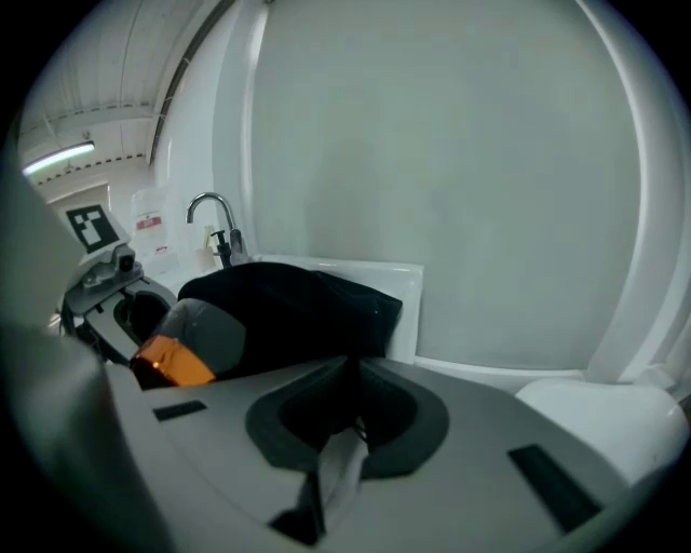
> Is the separation between the spot at (484, 247) and the camera under 50 centimetres? Answer yes or no.
yes
> Is the spot at (452, 287) located more distant from the camera compared to the spot at (256, 170)? Answer yes or no.
no
> What's the z-distance of the spot at (227, 219) from the camera?
about 40.5 centimetres
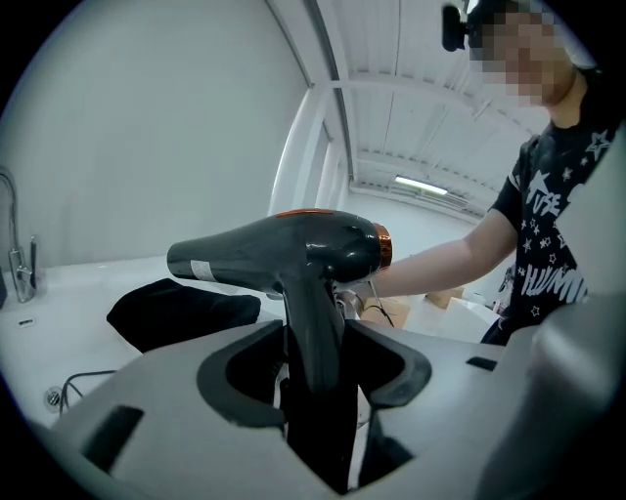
> Is the separation between the spot at (425, 155) and the camera under 100 centimetres? Answer yes or no.
no
> Is the spot at (208, 146) located more distant from the camera compared to the spot at (249, 194)? Answer yes or no.
no
> What's the z-distance of the spot at (189, 293) from the camera?
about 28.1 centimetres
